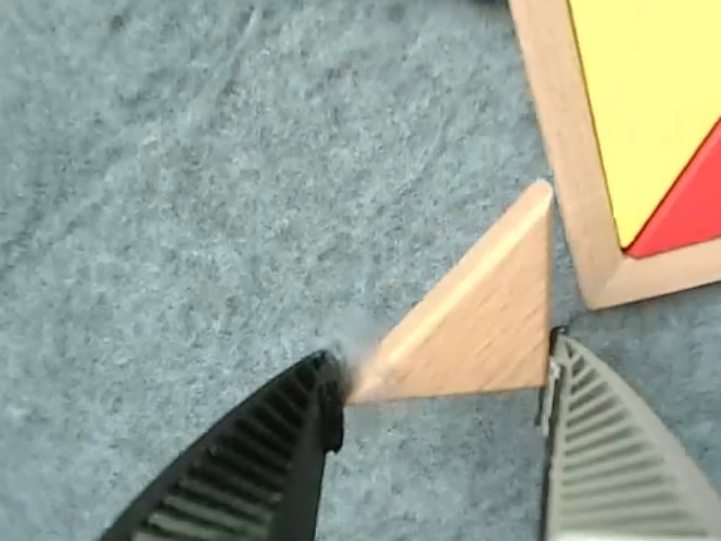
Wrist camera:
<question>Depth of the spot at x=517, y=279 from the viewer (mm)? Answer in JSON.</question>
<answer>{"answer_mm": 122}</answer>
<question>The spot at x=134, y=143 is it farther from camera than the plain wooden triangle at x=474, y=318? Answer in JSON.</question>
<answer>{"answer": true}</answer>
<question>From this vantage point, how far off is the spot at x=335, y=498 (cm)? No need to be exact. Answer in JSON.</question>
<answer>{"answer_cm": 19}</answer>
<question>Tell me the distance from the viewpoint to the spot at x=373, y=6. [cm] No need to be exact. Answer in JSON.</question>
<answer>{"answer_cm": 14}</answer>
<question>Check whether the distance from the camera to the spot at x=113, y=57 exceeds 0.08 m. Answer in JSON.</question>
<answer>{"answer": true}</answer>
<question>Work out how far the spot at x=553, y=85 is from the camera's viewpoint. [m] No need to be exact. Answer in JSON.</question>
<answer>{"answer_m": 0.13}</answer>
